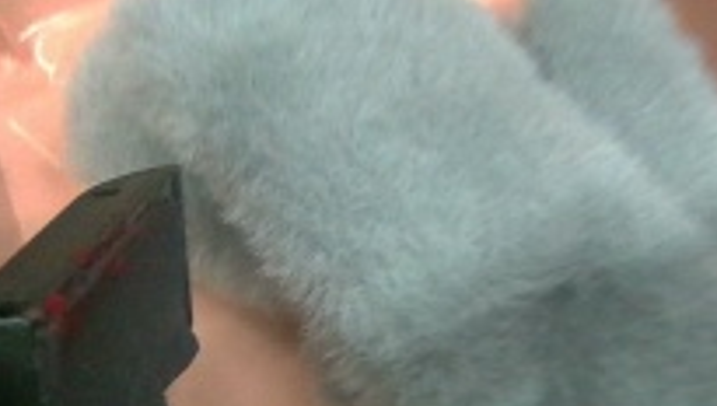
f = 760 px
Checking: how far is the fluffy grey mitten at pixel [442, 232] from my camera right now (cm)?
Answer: 12.2 cm.
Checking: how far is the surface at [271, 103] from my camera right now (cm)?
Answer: 11.7 cm.
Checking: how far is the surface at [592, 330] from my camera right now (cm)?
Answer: 10.9 cm.
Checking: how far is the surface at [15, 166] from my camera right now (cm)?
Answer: 18.6 cm.
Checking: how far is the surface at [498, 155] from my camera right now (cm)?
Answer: 12.8 cm.
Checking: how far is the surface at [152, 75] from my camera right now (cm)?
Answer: 12.6 cm.
